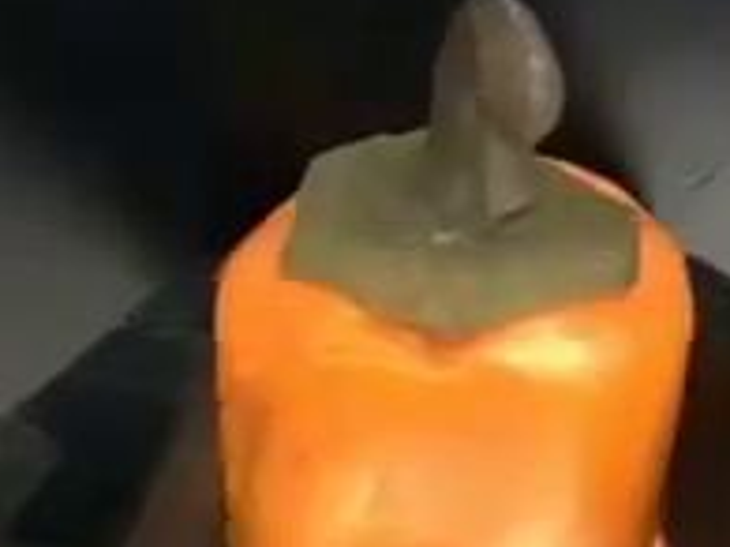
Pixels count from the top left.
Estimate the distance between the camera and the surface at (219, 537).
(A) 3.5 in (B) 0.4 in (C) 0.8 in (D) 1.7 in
(A) 3.5 in
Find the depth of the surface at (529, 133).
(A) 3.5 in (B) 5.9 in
(A) 3.5 in
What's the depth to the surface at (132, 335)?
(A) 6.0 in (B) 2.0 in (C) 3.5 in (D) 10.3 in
(C) 3.5 in
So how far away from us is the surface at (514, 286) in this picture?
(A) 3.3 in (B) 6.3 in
(A) 3.3 in
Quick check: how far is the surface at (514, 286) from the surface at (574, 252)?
0.2 in
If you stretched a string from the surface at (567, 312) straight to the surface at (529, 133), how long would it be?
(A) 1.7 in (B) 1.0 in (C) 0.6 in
(C) 0.6 in
